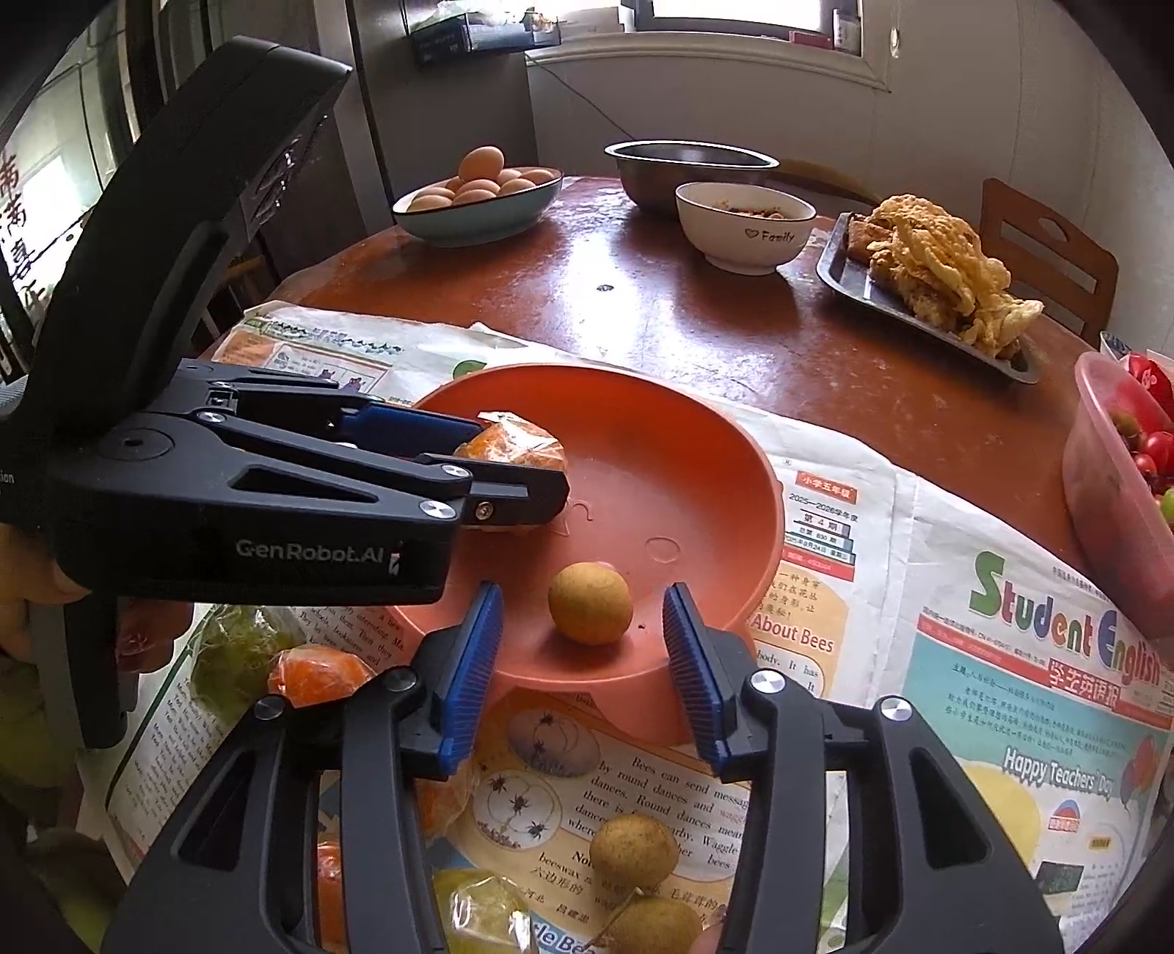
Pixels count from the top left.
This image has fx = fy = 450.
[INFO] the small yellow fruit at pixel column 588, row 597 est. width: 0.026 metres
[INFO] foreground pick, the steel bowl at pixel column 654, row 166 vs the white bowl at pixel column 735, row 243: The white bowl
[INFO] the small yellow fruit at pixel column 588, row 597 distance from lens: 0.131 metres
